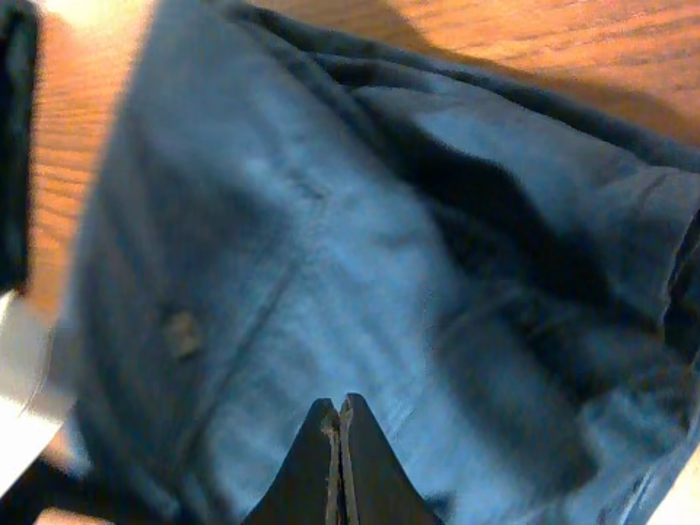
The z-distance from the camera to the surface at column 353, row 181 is 6.7in.
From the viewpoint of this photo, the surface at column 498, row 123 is 5.7in away.
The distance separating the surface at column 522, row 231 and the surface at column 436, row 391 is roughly 2.3in.
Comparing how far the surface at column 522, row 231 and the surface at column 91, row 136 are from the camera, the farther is the surface at column 91, row 136.
